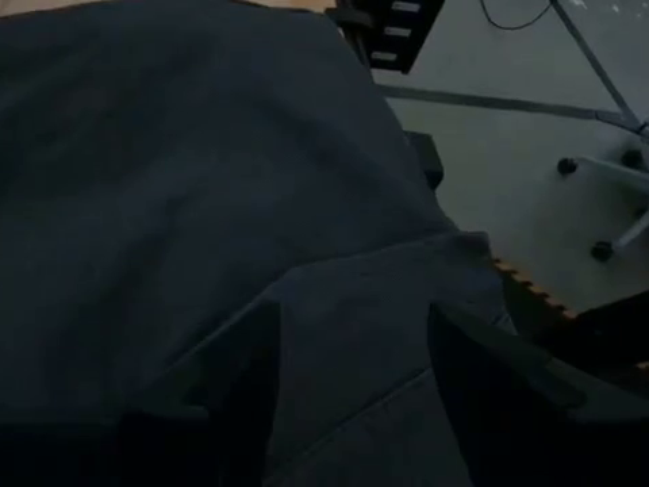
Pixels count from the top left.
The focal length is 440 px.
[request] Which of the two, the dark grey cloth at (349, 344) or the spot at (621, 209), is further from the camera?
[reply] spot at (621, 209)
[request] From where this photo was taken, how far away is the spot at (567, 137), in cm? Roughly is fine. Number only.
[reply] 190
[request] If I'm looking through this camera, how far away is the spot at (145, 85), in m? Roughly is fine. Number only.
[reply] 0.18
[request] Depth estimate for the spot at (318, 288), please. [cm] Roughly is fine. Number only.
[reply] 16
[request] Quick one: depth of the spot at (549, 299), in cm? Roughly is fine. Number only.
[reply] 140
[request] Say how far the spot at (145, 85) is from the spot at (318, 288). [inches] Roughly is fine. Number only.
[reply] 4
